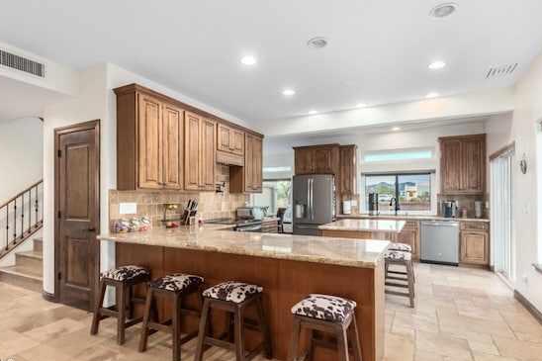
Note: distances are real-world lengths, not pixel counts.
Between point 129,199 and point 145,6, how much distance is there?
2.19m

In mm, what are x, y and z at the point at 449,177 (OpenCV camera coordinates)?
(3527, -65, 6545)

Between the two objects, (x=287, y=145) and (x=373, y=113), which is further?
(x=287, y=145)

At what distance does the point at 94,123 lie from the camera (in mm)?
3588

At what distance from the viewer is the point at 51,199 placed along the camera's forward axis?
3.97m

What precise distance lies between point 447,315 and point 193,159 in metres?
3.58

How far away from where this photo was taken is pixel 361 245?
269 cm

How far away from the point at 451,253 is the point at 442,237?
0.32 meters

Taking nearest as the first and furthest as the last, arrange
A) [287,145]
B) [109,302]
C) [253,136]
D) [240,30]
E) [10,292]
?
[240,30] < [109,302] < [10,292] < [253,136] < [287,145]

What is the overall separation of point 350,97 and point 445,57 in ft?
4.97

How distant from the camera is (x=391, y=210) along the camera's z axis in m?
7.52

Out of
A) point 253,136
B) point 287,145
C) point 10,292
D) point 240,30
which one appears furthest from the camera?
point 287,145

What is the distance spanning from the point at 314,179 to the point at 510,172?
3471 mm

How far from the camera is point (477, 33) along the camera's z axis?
296cm

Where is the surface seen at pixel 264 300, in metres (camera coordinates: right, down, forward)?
(-0.06, 0.97, 2.67)

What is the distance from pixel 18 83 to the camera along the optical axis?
3.26 meters

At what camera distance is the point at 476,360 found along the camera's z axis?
2.71m

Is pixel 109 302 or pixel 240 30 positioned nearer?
pixel 240 30

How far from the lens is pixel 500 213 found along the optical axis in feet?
18.4

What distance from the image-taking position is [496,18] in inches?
107

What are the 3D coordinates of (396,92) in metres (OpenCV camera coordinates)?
(1.77, -1.25, 4.63)

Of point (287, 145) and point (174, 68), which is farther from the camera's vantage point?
point (287, 145)

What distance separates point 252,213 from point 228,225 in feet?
3.73
